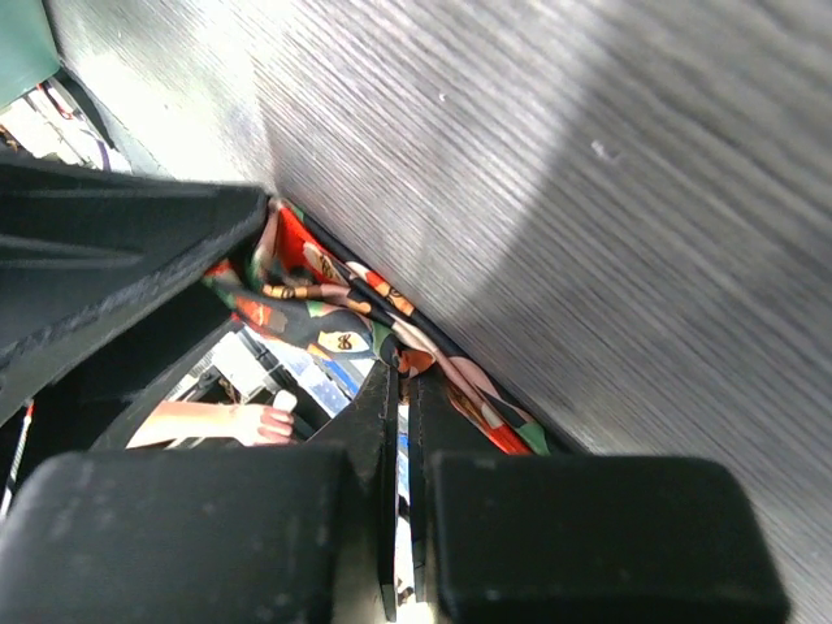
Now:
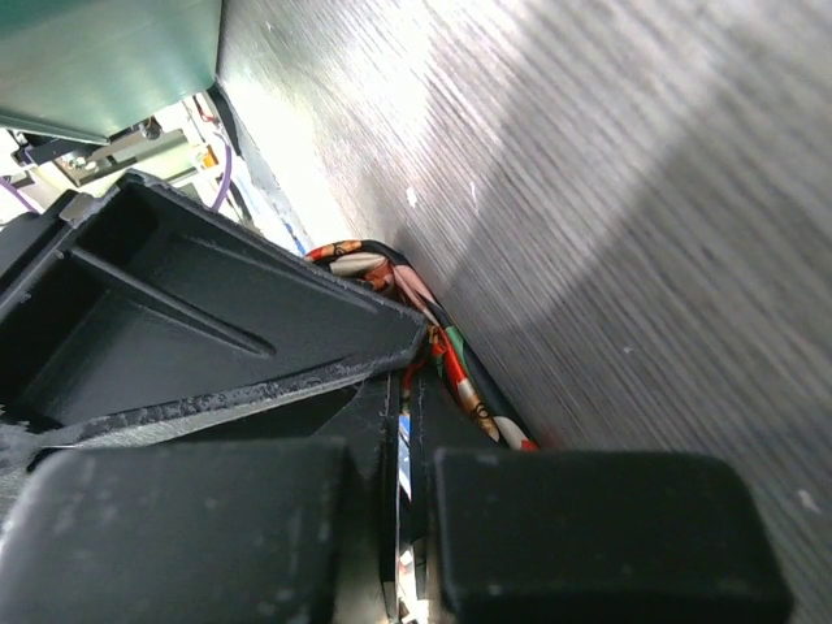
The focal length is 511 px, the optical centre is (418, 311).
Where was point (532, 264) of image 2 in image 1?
[352, 62]
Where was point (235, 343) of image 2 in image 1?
[103, 262]
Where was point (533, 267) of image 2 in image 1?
[354, 64]
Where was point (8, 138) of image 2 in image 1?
out of view
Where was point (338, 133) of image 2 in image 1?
[173, 38]
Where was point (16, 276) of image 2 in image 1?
out of view
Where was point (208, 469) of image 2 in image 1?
on the gripper
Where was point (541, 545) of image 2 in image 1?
on the gripper
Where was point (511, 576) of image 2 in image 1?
on the gripper
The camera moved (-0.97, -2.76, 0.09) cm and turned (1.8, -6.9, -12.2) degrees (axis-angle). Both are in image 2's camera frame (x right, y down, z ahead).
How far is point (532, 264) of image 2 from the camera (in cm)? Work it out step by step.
Match in image 1: (352, 62)
Lens distortion: small
Without the rotation = (352, 62) rotated by (-1.8, 6.9, 12.2) degrees = (465, 80)
Parallax in y = 80 - 264 = -184 px
Pixels from centre = 80 - 311 = -231 px
Depth = (focal length * move down - pixels from centre * move ahead) / parallax = (511 * (-2.76) - (-231) * 0.09) / (-184) = (-1410.36 - (-20.79)) / (-184) = -1389.57 / (-184) = 7.6 cm
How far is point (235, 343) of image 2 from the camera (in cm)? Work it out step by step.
Match in image 1: (103, 262)
Lens distortion: small
Without the rotation = (103, 262) rotated by (-1.8, 6.9, 12.2) degrees = (197, 226)
Parallax in y = 226 - 343 = -117 px
Pixels from centre = 226 - 311 = -85 px
Depth = (focal length * move down - pixels from centre * move ahead) / parallax = (511 * (-2.76) - (-85) * 0.09) / (-117) = (-1410.36 - (-7.65)) / (-117) = -1402.71 / (-117) = 12.0 cm
